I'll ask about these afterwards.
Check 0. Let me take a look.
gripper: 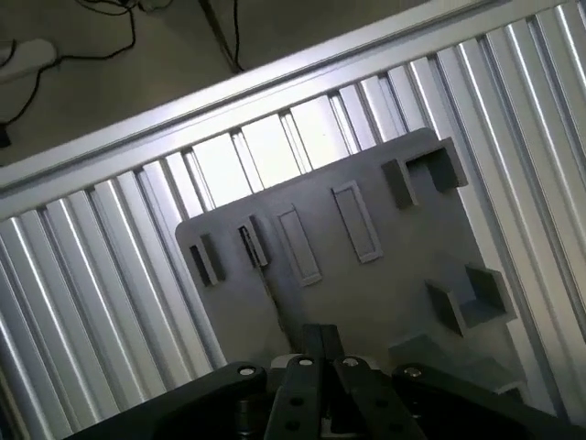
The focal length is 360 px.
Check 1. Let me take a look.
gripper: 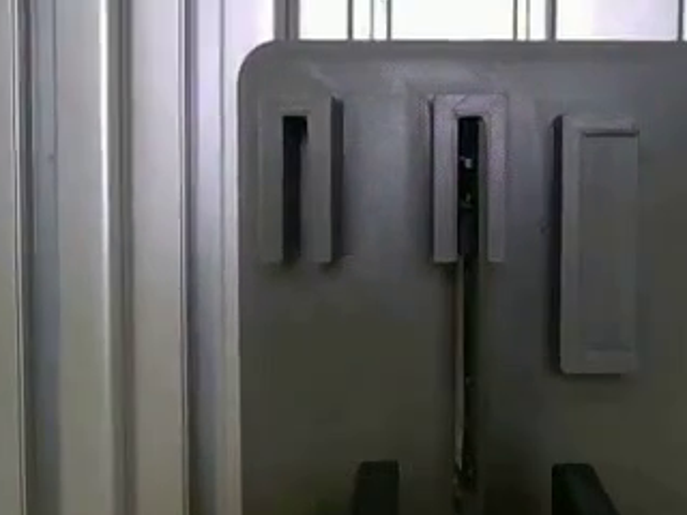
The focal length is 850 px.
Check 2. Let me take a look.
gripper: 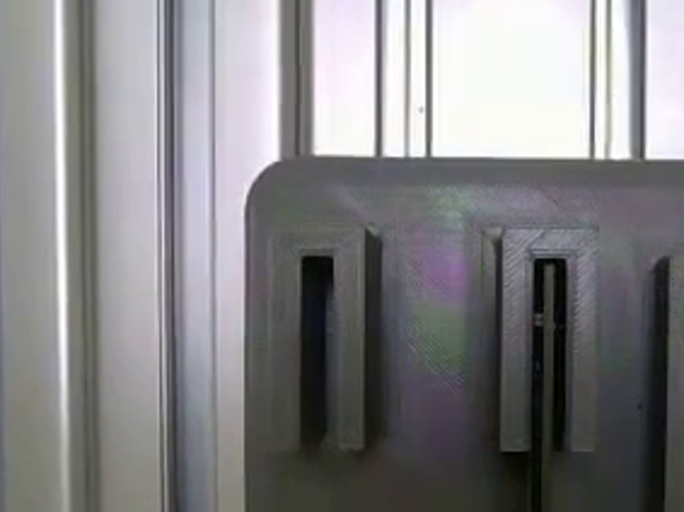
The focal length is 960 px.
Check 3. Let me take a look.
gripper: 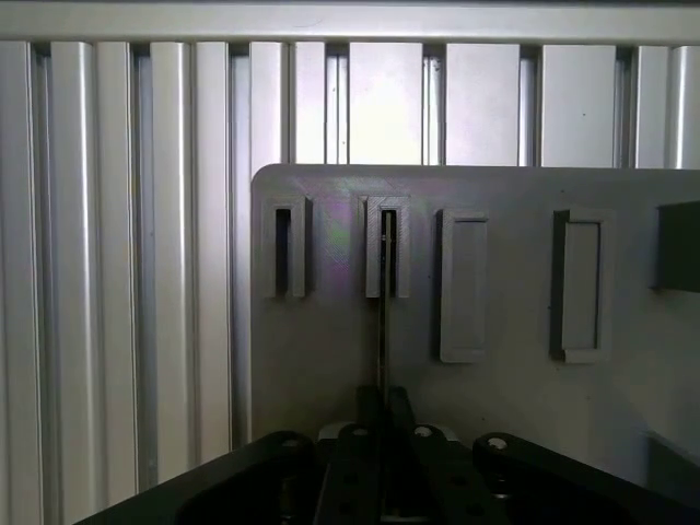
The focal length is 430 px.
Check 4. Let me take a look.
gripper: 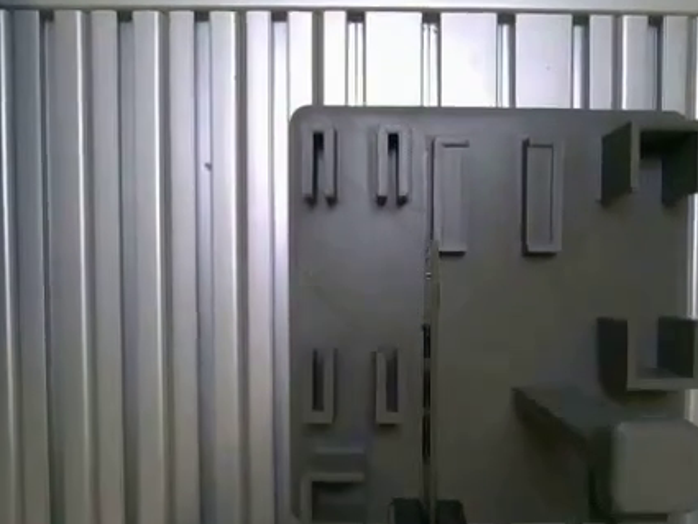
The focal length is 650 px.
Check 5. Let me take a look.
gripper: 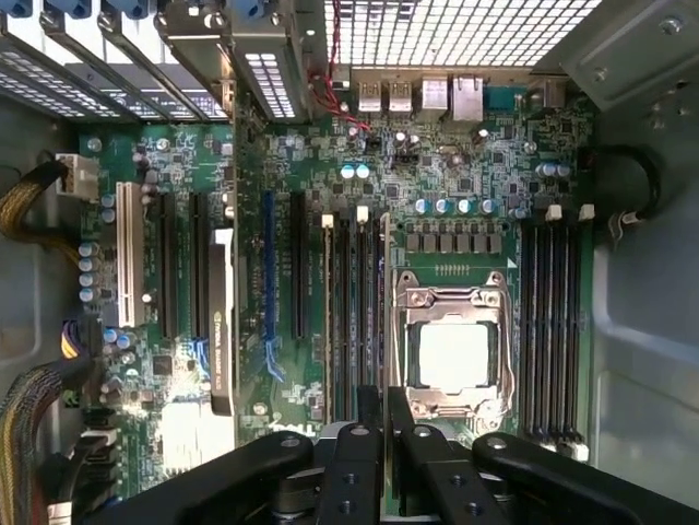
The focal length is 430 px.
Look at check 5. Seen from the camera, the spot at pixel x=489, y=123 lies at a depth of 26.8 cm.
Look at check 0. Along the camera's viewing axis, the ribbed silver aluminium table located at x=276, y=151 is 27.3 cm out.
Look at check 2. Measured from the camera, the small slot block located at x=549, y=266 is 15.4 cm away.
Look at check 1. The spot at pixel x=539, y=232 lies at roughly 19.3 cm from the camera.
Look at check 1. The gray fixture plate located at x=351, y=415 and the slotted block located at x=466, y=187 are 6.0 cm apart.
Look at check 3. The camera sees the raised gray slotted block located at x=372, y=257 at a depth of 15.9 cm.
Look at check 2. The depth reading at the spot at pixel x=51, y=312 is 18.4 cm.
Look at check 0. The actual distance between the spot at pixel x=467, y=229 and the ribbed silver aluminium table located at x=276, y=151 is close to 15.6 cm.
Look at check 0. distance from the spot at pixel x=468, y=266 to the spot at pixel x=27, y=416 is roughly 35.6 cm
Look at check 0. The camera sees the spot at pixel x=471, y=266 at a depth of 26.4 cm.
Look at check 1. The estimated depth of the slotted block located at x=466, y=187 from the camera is 18.3 cm.
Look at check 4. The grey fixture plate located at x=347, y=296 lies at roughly 33.6 cm from the camera.
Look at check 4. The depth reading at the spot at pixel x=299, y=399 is 33.2 cm.
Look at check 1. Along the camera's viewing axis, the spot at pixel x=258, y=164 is 18.0 cm out.
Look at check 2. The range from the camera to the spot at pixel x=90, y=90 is 18.8 cm.
